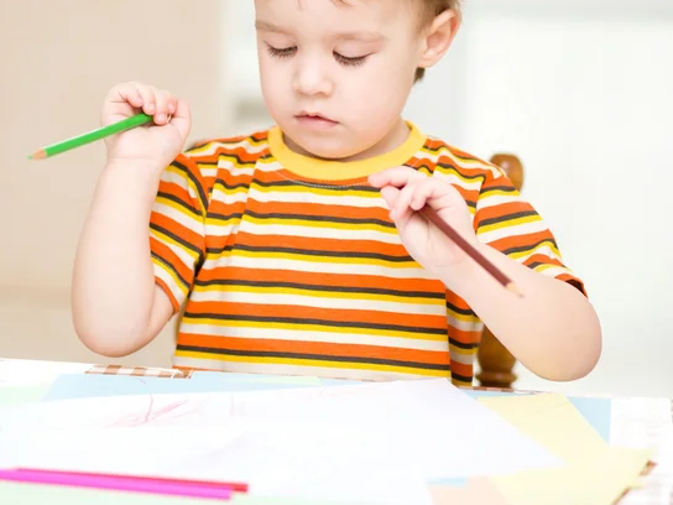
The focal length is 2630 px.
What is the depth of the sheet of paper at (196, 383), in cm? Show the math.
Opposite edges: (52, 383), (349, 381)
Physical size across the line of sight ~ 16.2 cm
Apparent size = sqrt((349 - 52)**2 + (383 - 381)**2) = 297 px
Depth = focal length * physical size / apparent size = 2630 * 16.2 / 297 = 143.5 cm
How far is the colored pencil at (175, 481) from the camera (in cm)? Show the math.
Opposite edges: (19, 469), (248, 486)
Physical size across the line of sight ~ 11.4 cm
Apparent size = sqrt((248 - 19)**2 + (486 - 469)**2) = 230 px
Depth = focal length * physical size / apparent size = 2630 * 11.4 / 230 = 130.4 cm
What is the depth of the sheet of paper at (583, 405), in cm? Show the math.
Opposite edges: (466, 390), (610, 437)
Physical size across the line of sight ~ 8.1 cm
Apparent size = sqrt((610 - 466)**2 + (437 - 390)**2) = 151 px
Depth = focal length * physical size / apparent size = 2630 * 8.1 / 151 = 141.1 cm
